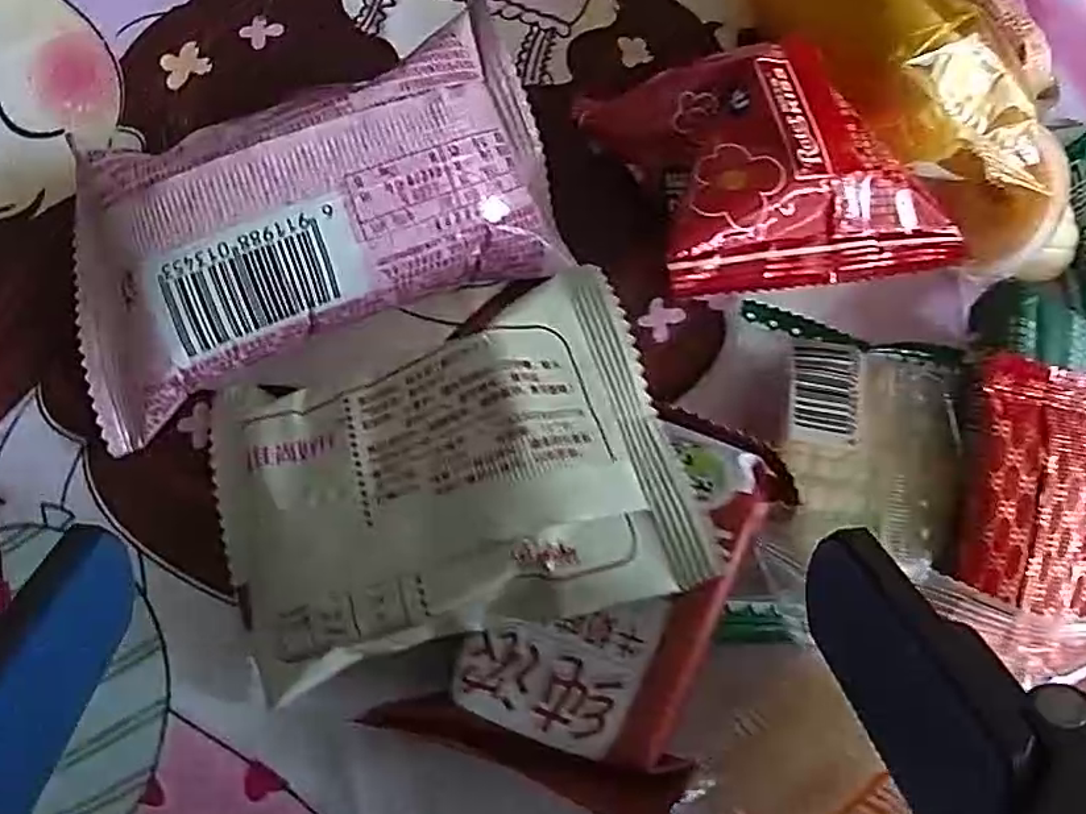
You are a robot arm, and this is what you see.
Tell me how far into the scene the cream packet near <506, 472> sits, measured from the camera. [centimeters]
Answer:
13.3 centimeters, roughly.
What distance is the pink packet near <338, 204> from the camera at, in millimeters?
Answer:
Looks like 148 millimeters.
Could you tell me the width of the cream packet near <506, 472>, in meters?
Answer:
About 0.049 meters.
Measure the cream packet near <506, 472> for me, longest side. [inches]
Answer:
Around 3.4 inches, longest side.
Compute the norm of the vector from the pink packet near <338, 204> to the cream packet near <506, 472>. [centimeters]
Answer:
It comes to 5.8 centimeters.
